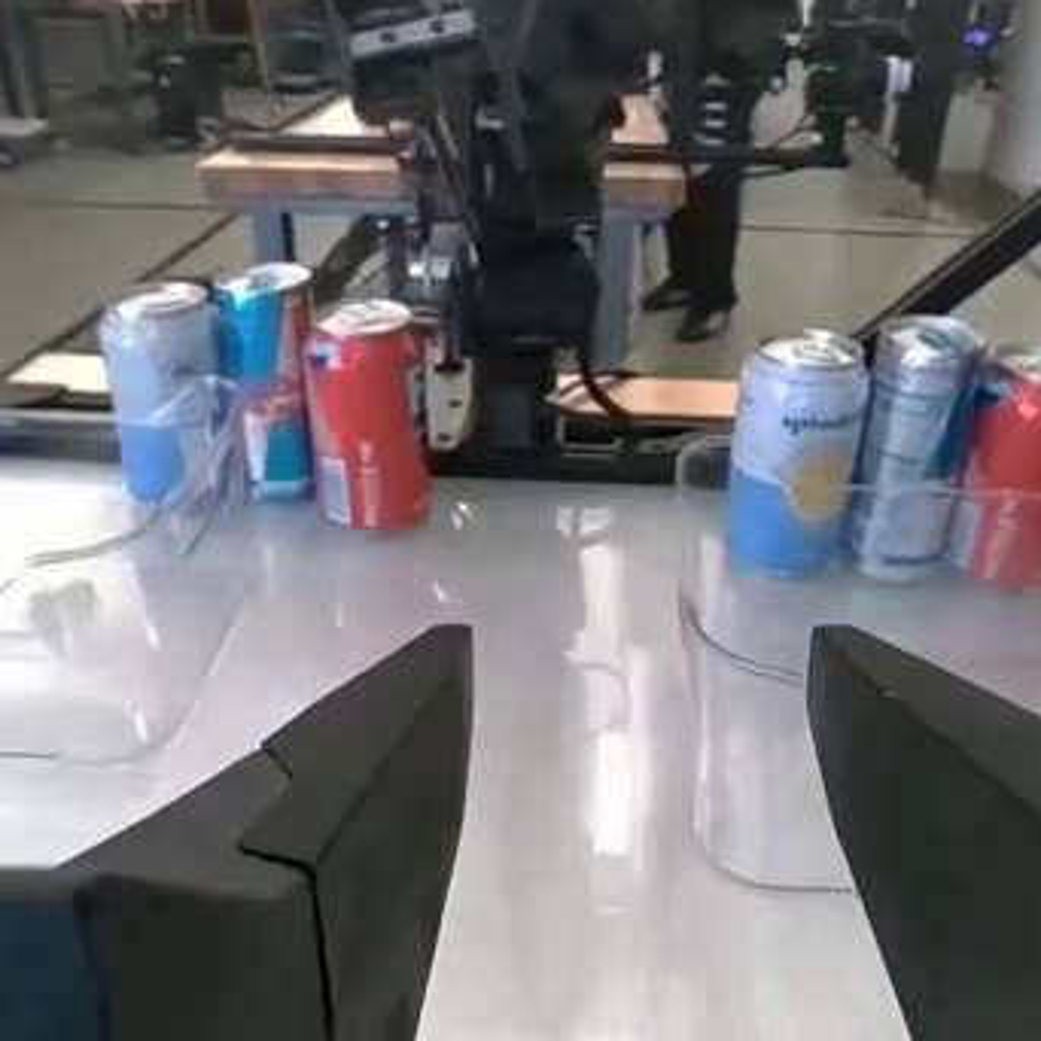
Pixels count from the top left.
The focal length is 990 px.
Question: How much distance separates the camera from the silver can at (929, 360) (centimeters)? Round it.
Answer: 49cm.

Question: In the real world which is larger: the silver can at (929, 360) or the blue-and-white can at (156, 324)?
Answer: The silver can.

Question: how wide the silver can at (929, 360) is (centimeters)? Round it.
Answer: 5cm.

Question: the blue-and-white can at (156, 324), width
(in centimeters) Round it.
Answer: 6cm.

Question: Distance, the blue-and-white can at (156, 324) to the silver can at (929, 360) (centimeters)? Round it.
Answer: 41cm.

